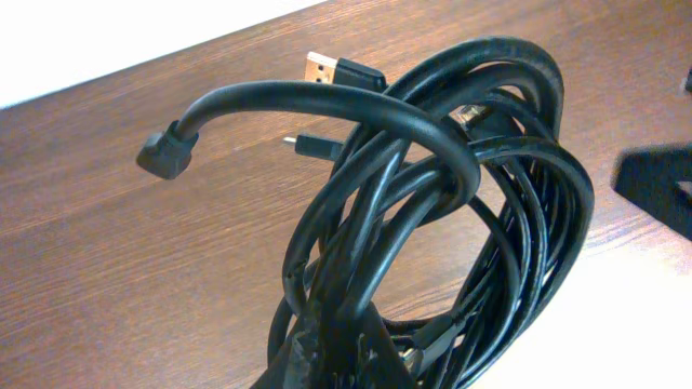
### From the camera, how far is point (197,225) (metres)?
0.406m

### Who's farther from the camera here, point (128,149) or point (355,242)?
point (128,149)

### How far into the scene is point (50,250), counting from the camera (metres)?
0.398m

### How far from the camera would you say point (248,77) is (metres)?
0.435m

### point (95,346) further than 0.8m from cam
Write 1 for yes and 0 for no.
0

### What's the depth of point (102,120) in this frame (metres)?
0.422m

